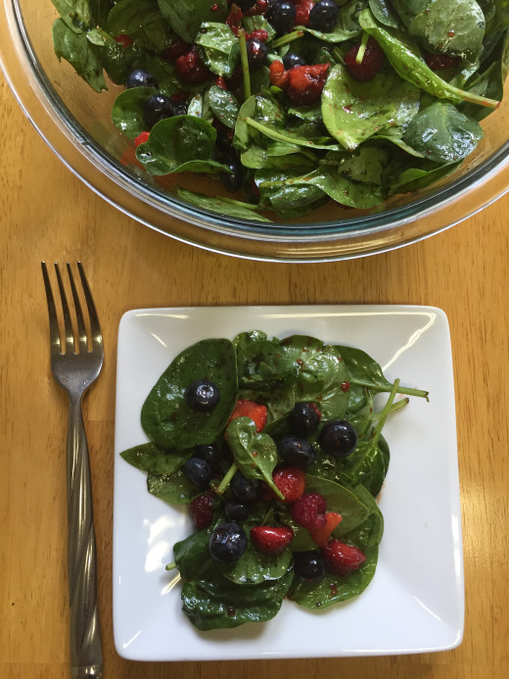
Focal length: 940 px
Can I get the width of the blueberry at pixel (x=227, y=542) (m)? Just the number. 0.016
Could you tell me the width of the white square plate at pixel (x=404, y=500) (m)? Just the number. 0.171
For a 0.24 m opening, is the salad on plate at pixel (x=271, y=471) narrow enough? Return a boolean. true
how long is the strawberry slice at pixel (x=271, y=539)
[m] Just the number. 0.018
